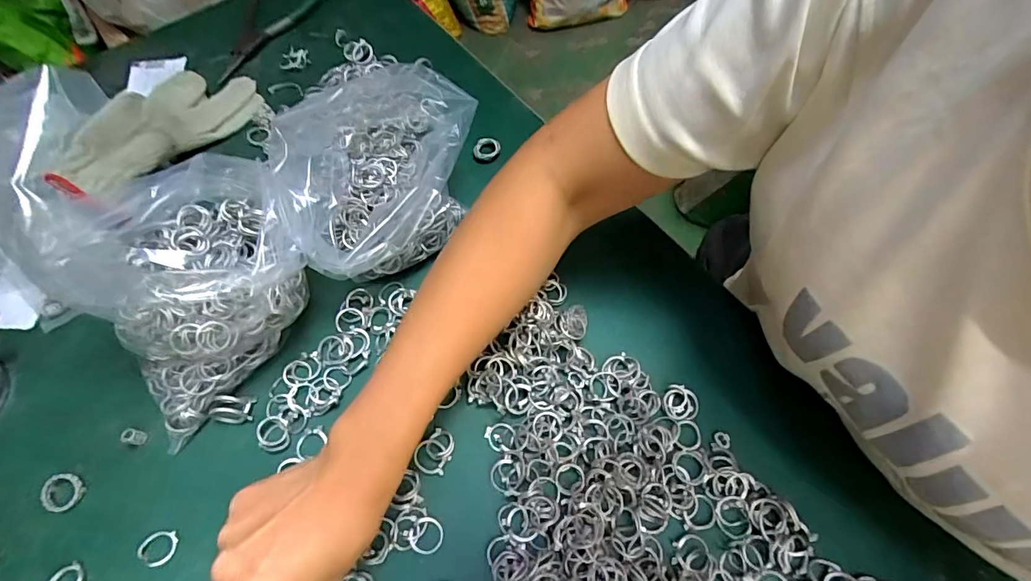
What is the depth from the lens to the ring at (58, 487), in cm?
33.1
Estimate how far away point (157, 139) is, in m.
0.432
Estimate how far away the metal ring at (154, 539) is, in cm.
31.6
